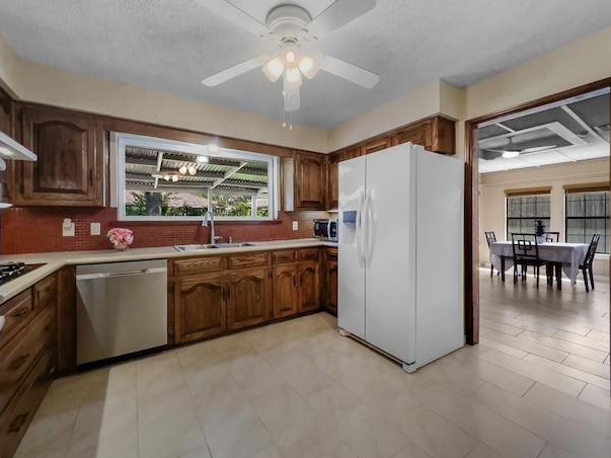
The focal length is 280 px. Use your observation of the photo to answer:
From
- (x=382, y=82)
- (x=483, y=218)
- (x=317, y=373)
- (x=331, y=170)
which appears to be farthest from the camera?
(x=483, y=218)

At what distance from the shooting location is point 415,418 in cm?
165

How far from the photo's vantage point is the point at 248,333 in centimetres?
289

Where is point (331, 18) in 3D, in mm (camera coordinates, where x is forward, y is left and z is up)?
(1362, -130, 1028)

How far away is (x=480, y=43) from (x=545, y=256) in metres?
4.47

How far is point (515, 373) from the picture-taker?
2143mm

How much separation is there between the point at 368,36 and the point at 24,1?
211cm

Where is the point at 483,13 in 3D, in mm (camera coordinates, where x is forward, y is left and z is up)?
(1713, -1105, 1334)

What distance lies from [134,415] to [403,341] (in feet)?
6.21

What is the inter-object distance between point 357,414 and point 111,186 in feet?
9.54

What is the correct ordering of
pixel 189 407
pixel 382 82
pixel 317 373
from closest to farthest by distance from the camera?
pixel 189 407
pixel 317 373
pixel 382 82

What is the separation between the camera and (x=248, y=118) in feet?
10.9

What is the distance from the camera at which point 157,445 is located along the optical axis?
4.91 feet

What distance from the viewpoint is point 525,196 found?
6.74m

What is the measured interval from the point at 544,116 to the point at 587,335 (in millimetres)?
2510

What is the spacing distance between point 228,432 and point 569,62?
11.0 feet

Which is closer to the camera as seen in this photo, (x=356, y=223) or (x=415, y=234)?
(x=415, y=234)

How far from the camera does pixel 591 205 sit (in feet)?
19.4

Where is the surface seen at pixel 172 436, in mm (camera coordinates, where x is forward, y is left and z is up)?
(1557, 731, -1142)

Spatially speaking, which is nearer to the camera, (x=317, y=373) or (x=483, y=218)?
(x=317, y=373)

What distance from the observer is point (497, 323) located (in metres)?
3.16

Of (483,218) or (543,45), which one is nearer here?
(543,45)

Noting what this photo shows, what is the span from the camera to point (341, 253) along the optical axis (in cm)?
288
